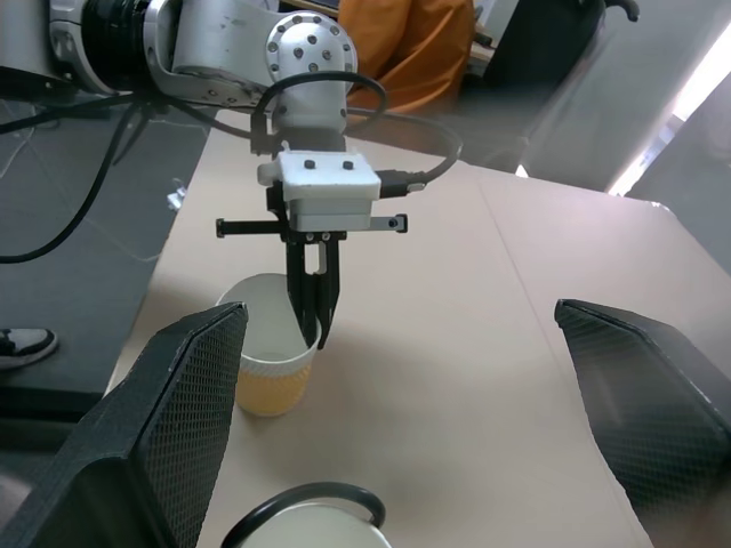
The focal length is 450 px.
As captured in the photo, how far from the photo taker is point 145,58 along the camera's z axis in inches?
10.30

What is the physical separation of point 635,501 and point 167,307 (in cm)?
36.7

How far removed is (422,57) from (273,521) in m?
0.969

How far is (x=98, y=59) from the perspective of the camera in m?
0.263

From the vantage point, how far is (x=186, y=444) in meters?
0.069

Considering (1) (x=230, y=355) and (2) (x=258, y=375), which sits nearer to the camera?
(1) (x=230, y=355)

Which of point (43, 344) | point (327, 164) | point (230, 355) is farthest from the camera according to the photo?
point (43, 344)

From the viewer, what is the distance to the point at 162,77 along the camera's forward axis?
0.269 meters

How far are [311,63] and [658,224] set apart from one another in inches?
29.50

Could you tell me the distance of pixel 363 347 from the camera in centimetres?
39.5

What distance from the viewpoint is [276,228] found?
27.8cm

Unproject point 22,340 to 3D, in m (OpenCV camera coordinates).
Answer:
(-0.814, 0.162, 1.075)

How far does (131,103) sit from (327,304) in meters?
0.189

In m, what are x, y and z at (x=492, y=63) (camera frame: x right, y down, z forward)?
(0.307, -0.485, 1.031)

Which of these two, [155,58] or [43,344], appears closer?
[155,58]

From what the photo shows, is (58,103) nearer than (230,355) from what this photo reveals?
No

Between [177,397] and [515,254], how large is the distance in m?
0.558

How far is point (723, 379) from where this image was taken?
0.217 feet

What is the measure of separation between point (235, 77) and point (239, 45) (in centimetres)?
1.7

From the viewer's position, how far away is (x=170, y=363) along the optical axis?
7.0 centimetres

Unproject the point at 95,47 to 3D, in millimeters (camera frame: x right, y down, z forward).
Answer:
(-153, -131, 257)

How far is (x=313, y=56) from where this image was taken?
0.259 m

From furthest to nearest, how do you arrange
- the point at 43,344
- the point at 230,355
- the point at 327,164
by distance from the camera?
1. the point at 43,344
2. the point at 327,164
3. the point at 230,355
